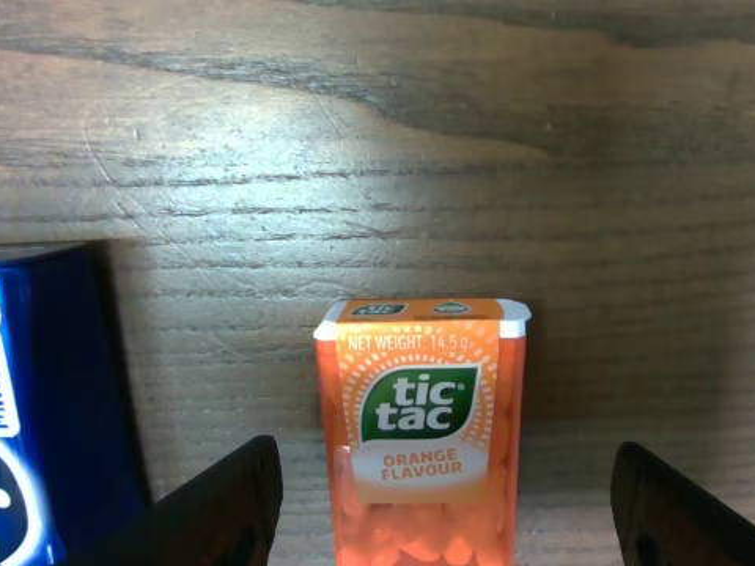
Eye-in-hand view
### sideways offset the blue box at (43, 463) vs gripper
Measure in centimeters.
Something like 6.6 centimeters to the left.

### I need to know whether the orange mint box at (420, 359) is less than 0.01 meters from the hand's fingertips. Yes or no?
no

